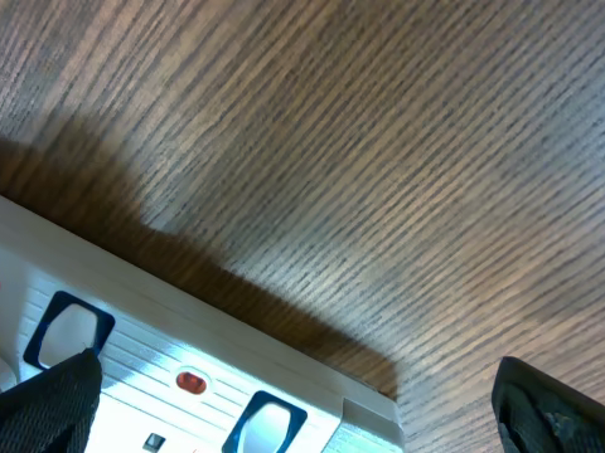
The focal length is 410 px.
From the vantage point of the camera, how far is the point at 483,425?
0.13 meters

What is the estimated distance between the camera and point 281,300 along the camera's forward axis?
0.374 feet

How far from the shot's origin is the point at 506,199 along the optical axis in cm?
9.7

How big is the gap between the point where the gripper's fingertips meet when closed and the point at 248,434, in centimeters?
2.6

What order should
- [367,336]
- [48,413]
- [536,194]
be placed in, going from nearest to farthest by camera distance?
[48,413], [536,194], [367,336]

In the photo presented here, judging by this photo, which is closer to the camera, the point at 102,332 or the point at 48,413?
the point at 48,413

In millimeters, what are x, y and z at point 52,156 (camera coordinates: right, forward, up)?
(-63, 101, 18)

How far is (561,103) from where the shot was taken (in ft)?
0.29

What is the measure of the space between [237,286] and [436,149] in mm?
63

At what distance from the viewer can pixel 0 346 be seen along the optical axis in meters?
0.10

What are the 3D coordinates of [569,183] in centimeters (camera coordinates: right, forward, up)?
(6.1, 9.4, 1.0)

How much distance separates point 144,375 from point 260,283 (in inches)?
1.44

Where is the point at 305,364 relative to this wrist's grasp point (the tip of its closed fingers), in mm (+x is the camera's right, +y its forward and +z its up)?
(2, 20, -4)

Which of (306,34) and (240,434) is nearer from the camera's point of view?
(306,34)

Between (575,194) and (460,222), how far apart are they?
0.03 meters

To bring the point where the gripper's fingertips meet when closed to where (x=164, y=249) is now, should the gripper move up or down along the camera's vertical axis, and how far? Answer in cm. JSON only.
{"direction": "up", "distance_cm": 2.8}

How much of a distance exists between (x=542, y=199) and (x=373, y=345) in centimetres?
5.9

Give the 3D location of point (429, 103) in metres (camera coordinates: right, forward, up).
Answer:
(0.028, 0.089, 0.027)

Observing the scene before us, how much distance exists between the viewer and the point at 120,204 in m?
0.10

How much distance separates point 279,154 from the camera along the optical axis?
0.316ft

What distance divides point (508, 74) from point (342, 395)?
0.293 feet

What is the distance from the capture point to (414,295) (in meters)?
0.11

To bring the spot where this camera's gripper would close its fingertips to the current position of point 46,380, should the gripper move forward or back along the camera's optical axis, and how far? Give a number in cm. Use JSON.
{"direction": "back", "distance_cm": 1.9}

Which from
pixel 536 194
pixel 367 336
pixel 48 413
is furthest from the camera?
pixel 367 336

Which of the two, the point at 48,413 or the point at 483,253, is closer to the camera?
the point at 48,413

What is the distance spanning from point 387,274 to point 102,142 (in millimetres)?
79

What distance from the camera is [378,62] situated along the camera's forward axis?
0.09 metres
